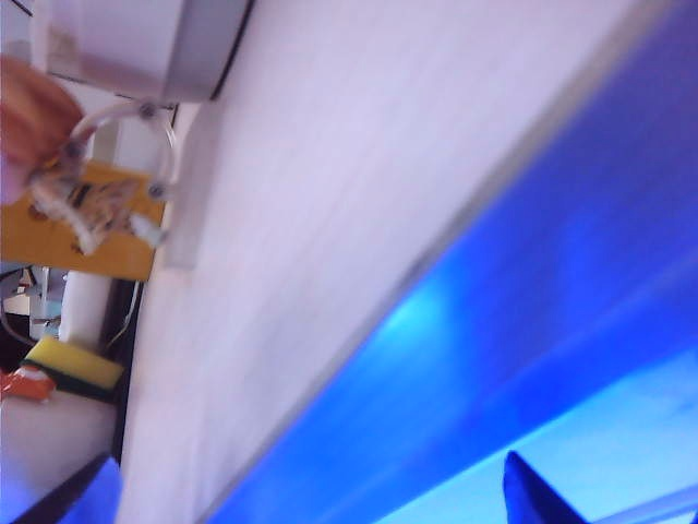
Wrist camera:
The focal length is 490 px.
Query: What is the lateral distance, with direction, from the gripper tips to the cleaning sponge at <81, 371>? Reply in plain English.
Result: 0.214 m left or so.
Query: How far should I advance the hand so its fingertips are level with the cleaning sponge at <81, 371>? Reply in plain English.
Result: 0.226 m ahead.
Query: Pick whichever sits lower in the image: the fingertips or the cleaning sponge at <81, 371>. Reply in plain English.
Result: The fingertips are lower in the image.
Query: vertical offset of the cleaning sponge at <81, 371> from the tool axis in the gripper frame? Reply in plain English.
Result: The gripper should go 0.202 m down.
